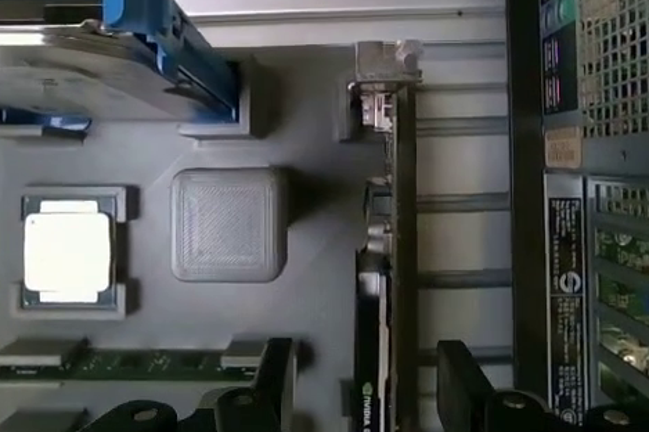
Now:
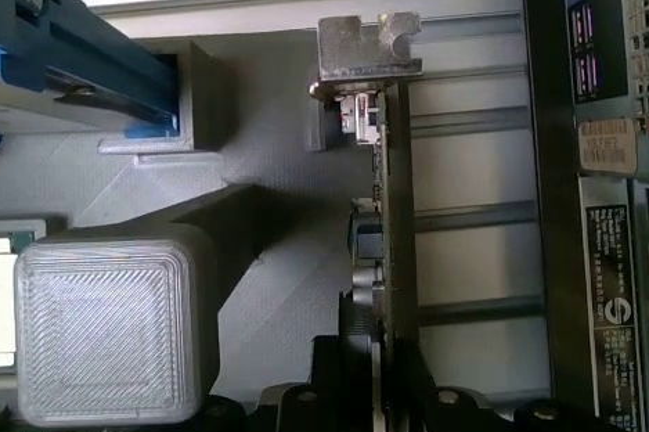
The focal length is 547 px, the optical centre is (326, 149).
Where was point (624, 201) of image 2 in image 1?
[579, 195]
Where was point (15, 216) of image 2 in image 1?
[100, 184]
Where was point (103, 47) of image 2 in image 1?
[202, 54]
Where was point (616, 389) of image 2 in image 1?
[565, 345]
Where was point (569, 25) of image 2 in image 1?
[542, 53]
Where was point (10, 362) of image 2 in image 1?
[94, 299]
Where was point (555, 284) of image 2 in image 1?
[524, 256]
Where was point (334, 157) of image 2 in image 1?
[354, 146]
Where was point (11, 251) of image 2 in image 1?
[98, 211]
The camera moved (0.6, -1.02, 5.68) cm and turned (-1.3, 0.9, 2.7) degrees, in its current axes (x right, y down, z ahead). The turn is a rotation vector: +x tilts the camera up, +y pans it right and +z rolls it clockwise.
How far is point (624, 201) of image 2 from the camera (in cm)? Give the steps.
Match in image 1: (579, 195)
Lens distortion: small
Corrected for the turn = (579, 195) rotated by (1.3, -0.9, -2.7) degrees = (570, 171)
Disparity in x = 570 - 624 = -54 px
Pixels from centre = 570 - 326 = 244 px
Depth = (focal length · move right - pixels from centre · move ahead) / disparity = (547 · 0.6 - 244 · 5.68) / (-54) = (328.2 - 1385.92) / (-54) = -1057.72 / (-54) = 19.6 cm
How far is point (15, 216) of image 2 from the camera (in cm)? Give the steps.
Match in image 1: (100, 184)
Lens distortion: small
Corrected for the turn = (100, 184) rotated by (1.3, -0.9, -2.7) degrees = (92, 183)
Disparity in x = 92 - 15 = 77 px
Pixels from centre = 92 - 326 = -234 px
Depth = (focal length · move right - pixels from centre · move ahead) / disparity = (547 · 0.6 - (-234) · 5.68) / 77 = (328.2 - (-1329.12)) / 77 = 1657.32 / 77 = 21.5 cm
